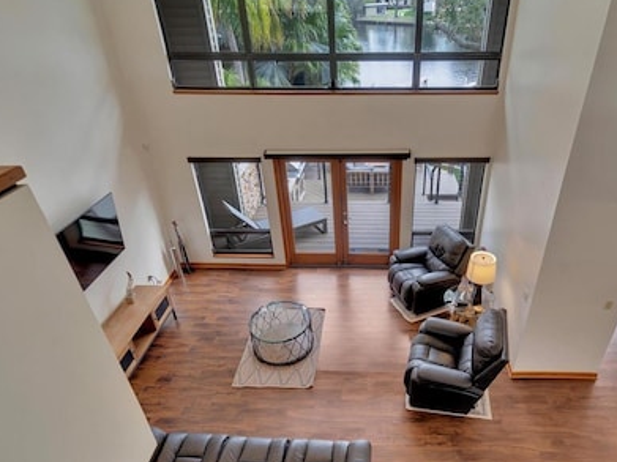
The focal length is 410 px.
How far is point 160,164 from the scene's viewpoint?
236 inches

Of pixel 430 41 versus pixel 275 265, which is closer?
pixel 430 41

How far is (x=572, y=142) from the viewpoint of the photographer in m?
2.84

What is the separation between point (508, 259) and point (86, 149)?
4761 millimetres

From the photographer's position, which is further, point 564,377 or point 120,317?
point 120,317

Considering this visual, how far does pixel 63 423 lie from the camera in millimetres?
911

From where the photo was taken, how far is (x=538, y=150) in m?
3.58

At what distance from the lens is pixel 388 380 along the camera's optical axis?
430cm

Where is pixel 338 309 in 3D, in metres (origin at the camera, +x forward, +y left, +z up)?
(5.46, -0.44, -1.06)

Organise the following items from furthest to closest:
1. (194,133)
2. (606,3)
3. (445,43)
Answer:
(194,133), (445,43), (606,3)

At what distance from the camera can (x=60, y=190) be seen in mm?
4329

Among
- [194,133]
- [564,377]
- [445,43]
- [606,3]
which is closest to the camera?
[606,3]

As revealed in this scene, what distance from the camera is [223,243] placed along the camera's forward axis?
21.7ft

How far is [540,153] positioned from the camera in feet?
11.6

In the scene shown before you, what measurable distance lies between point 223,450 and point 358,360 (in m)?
1.75

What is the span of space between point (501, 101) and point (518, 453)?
395cm

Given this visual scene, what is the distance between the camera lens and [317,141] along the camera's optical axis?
550cm

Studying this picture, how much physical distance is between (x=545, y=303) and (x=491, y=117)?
257 cm

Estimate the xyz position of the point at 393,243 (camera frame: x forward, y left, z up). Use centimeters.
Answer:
(614, -134, -20)

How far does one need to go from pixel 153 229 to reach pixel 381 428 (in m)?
4.04

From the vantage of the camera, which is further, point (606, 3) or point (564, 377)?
point (564, 377)

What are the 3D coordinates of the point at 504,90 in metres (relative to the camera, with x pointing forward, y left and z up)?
(4.79, -2.43, 1.73)

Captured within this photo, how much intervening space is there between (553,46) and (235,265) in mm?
5061
